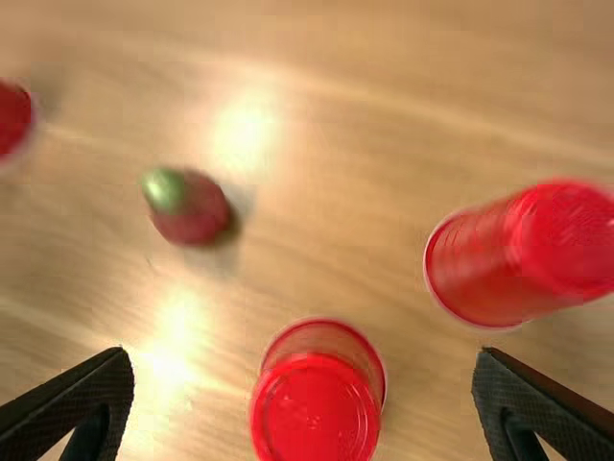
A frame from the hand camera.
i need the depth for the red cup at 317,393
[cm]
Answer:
About 17.9 cm
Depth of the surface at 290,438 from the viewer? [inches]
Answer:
About 6.9 in
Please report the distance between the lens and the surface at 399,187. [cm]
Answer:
About 31.4 cm
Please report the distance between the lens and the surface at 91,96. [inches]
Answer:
About 14.4 in
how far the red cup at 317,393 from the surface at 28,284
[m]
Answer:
About 0.292 m
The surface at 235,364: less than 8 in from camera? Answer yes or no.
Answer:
No
